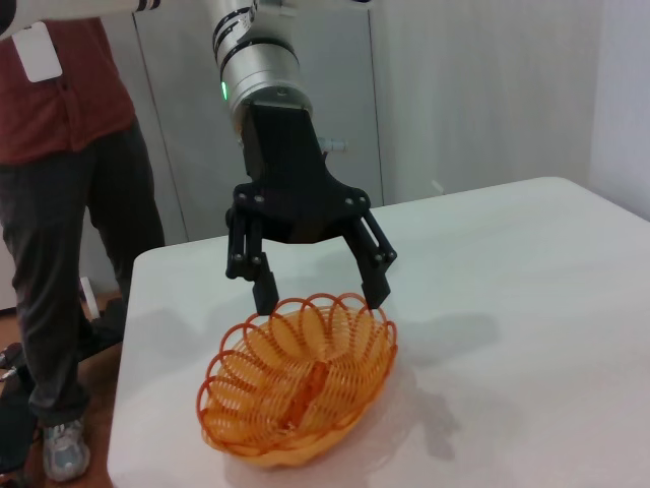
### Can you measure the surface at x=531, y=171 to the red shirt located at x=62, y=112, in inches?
Roughly 36.5 inches in a straight line.

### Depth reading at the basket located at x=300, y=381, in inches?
I'd say 19.8 inches.

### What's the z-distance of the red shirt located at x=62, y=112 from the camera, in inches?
Roughly 50.0 inches from the viewpoint.

